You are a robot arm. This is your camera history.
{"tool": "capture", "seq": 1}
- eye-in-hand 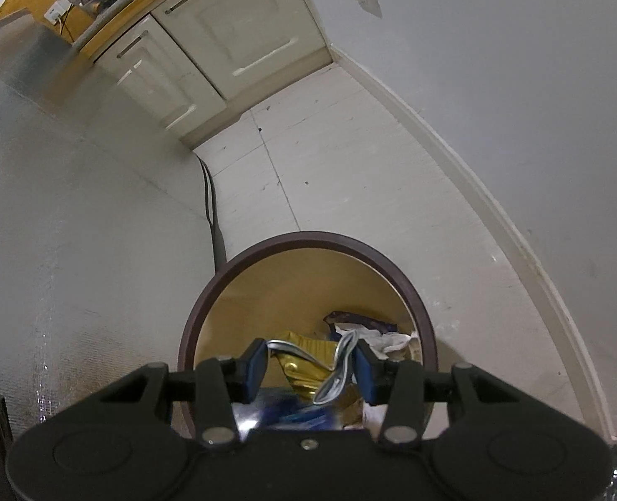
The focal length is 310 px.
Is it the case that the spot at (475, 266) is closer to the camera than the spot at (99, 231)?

no

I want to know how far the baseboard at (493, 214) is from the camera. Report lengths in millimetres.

The camera is 439 mm from the baseboard at (493, 214).

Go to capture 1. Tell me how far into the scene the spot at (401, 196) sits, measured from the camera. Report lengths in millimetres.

It's 577 mm away.

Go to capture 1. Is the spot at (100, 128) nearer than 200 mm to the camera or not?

no

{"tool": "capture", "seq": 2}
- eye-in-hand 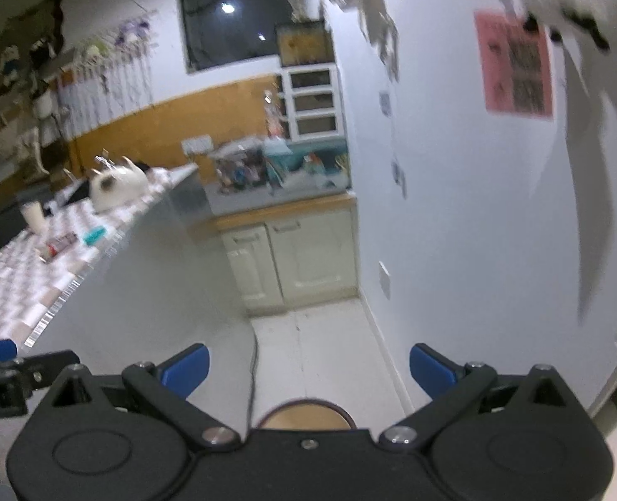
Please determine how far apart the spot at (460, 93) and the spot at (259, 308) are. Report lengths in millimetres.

I get 1252 mm.

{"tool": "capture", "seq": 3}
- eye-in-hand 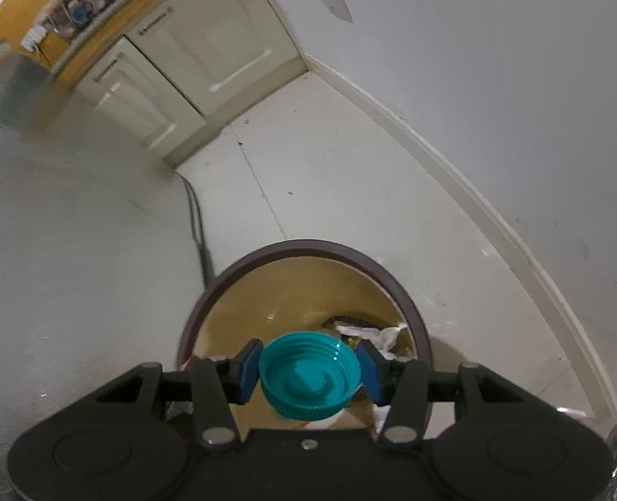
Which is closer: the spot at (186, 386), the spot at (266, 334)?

Pretty sure it's the spot at (186, 386).

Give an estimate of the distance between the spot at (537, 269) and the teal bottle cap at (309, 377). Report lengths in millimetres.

~390 mm

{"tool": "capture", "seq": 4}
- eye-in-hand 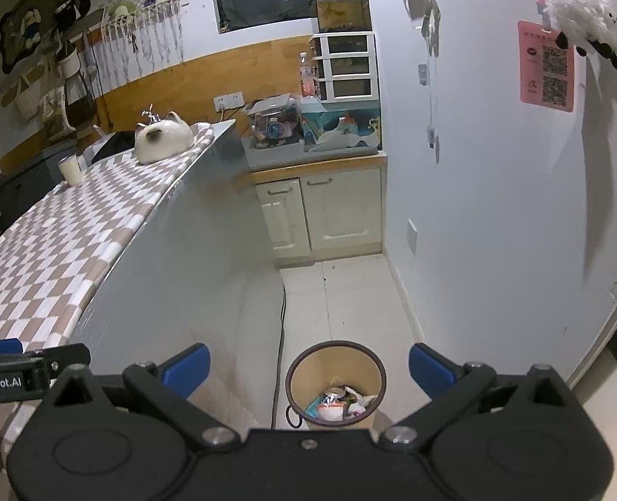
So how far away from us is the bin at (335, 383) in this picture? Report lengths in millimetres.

The camera is 894 mm from the bin at (335, 383).

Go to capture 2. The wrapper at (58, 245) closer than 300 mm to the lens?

no

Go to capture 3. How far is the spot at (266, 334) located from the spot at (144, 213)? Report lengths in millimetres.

Somewhere around 388 mm.

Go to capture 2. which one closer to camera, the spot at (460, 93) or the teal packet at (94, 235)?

The spot at (460, 93) is the nearer one.

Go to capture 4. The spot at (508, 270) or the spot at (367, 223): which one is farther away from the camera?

My answer is the spot at (367, 223).

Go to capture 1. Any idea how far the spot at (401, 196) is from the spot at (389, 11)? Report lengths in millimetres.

Looks like 351 mm.

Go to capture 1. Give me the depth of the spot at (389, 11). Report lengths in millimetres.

Roughly 372 mm.

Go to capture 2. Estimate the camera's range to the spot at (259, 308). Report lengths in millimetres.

Looks like 1423 mm.

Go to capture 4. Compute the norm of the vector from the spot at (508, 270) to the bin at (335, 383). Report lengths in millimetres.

My estimate is 634 mm.

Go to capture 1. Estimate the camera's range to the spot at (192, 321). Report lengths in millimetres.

Around 303 mm.

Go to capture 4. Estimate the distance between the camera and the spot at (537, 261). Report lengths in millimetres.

Around 374 mm.

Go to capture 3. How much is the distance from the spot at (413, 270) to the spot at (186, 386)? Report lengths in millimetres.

roughly 466 mm

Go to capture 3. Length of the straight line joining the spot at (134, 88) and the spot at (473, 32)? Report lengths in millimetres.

Roughly 817 mm in a straight line.

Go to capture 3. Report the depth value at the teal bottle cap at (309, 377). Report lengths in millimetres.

Roughly 128 mm.

